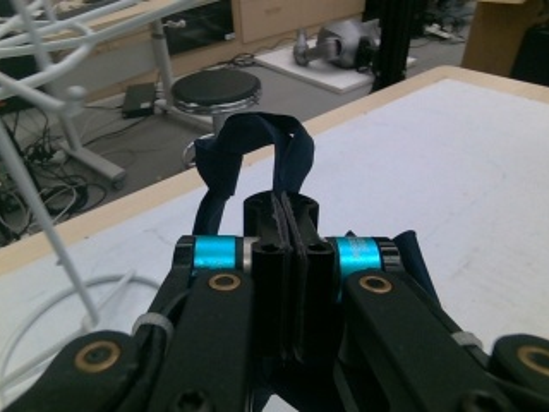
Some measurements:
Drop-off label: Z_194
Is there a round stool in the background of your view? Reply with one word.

Yes

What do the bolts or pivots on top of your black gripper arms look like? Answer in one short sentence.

They have brass-coloured rings around dark centres.

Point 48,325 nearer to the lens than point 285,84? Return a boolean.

true

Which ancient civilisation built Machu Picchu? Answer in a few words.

The Inca civilisation

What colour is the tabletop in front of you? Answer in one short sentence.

The tabletop is white.

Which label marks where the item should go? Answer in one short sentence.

The item should go to the place labelled Z_194.

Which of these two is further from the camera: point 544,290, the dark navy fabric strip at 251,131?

point 544,290

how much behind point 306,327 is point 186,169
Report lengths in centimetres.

159.1

